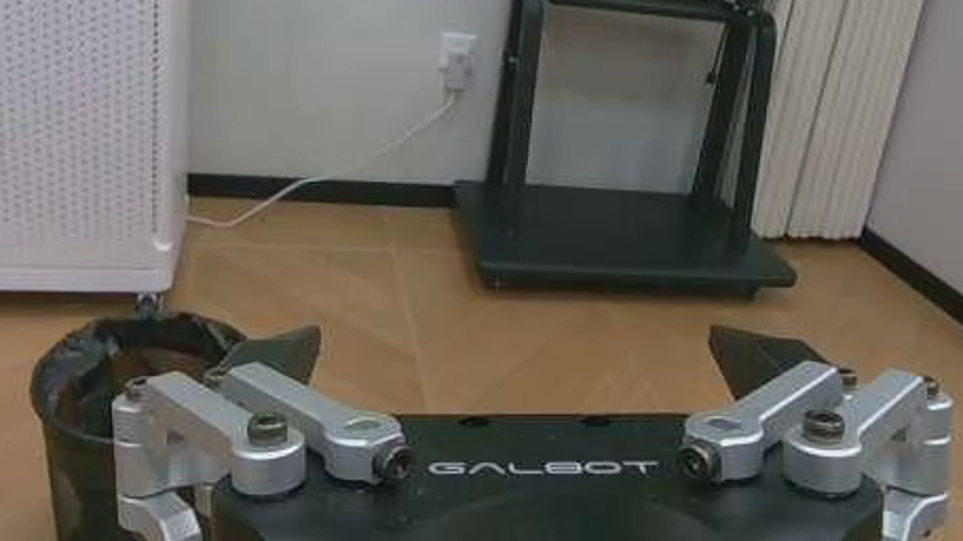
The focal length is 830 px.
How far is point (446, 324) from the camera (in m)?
1.555
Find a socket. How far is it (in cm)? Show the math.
Location: (459, 45)
Edge pixels: (451, 92), (459, 33)
Apparent span = √((459 − 451)² + (92 − 33)²) = 60 px
Physical span ≈ 13.5 cm
Depth = focal length × physical span / apparent span = 830 × 13.5 / 60 = 186.8 cm
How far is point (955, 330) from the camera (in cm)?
179.4
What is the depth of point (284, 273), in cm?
165.3
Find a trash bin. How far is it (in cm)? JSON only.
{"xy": [83, 372], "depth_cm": 89.2}
